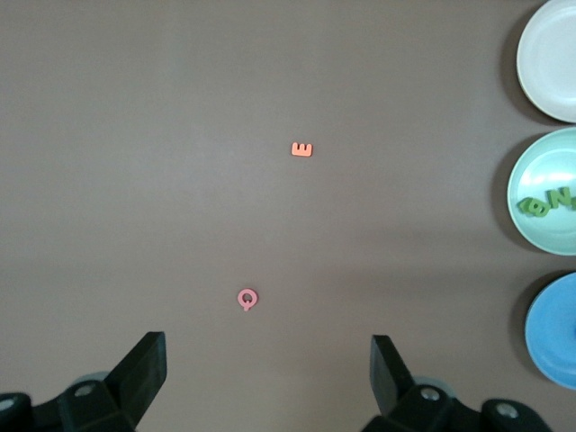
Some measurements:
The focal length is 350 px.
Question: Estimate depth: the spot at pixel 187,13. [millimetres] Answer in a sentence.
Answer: From the lens, the spot at pixel 187,13 is about 580 mm away.

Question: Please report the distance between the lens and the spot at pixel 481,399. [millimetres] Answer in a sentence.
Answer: Measured from the camera, the spot at pixel 481,399 is 595 mm away.

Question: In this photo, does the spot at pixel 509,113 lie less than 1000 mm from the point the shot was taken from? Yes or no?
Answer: yes

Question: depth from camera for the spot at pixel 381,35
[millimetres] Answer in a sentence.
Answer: Looking through the camera, the spot at pixel 381,35 is about 564 mm away.

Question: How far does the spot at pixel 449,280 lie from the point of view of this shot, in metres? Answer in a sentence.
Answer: The distance from the camera to the spot at pixel 449,280 is 0.585 m.

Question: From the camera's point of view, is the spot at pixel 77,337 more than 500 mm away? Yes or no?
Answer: yes

